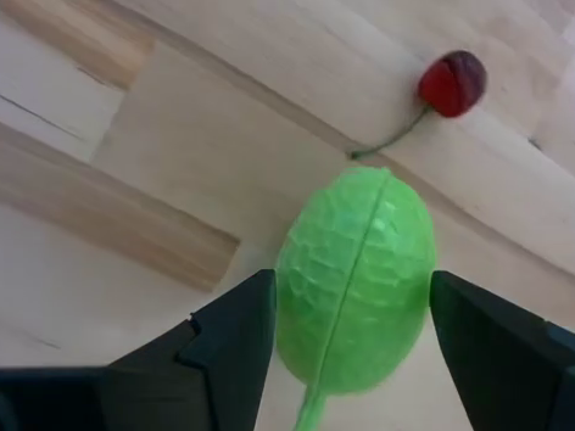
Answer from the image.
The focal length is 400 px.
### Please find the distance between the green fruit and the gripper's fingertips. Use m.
0.006

